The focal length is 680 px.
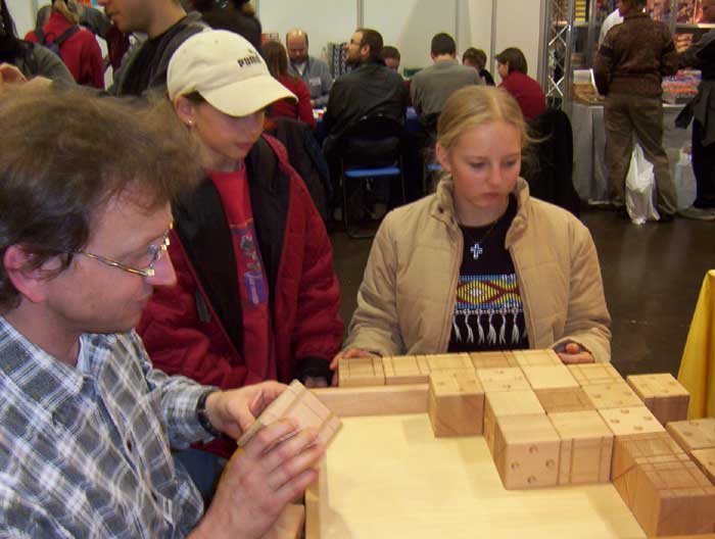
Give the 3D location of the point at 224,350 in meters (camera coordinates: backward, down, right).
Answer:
(-1.77, 0.21, -0.35)

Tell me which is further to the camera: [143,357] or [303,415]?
[143,357]

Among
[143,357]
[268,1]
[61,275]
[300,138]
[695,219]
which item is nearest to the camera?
[61,275]

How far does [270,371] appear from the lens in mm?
1843

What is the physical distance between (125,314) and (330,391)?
414 mm

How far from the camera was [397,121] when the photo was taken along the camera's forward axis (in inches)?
206

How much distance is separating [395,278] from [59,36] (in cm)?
322

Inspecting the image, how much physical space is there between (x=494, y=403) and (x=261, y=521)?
16.3 inches

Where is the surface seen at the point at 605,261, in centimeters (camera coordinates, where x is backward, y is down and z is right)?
(-472, -5, 173)

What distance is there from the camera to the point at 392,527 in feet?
3.17

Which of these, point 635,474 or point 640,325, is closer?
point 635,474

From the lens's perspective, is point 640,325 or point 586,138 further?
point 586,138

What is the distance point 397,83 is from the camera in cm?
537

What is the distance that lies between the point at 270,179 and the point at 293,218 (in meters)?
0.12

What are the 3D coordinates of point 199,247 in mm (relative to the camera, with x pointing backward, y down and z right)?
(-1680, -55, -392)

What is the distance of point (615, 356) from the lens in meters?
3.35

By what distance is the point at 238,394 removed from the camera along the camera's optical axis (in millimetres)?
1263

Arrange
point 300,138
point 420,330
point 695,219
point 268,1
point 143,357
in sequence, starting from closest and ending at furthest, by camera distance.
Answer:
point 143,357, point 420,330, point 300,138, point 695,219, point 268,1

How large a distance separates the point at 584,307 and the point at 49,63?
7.95ft

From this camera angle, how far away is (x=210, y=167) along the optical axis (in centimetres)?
173

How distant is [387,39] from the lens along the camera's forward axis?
903 cm

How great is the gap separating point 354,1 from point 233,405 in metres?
8.44

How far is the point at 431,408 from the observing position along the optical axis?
1.20 m
